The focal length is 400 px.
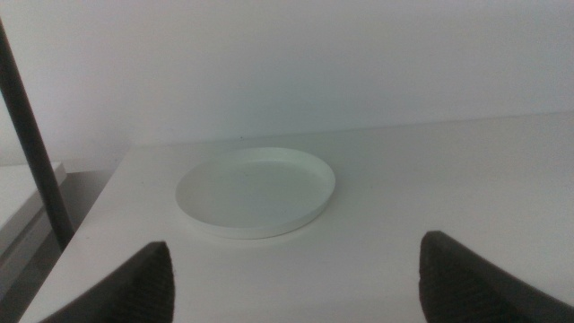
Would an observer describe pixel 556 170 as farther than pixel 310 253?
Yes

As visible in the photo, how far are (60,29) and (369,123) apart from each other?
1.522 feet

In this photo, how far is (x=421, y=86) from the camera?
0.624 meters

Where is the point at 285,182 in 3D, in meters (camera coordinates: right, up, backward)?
(-0.007, -0.024, -0.504)

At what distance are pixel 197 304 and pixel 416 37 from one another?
1.543 feet

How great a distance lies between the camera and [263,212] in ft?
1.469

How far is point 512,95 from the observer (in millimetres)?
639

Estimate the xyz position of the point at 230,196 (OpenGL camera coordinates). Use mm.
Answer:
(-73, -39, -481)

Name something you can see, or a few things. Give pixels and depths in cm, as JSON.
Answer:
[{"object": "dark pole", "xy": [36, 153], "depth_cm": 38.5}]

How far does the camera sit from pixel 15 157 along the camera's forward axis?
25.14 inches

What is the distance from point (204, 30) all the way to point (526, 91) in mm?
498

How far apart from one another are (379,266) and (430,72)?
36.5 cm

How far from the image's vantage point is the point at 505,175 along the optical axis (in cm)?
49.2

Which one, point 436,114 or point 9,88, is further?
point 436,114

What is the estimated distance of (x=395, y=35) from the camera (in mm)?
587

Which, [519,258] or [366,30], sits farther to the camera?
[366,30]

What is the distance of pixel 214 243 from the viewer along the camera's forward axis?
40.7cm

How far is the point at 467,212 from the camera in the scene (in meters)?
0.429
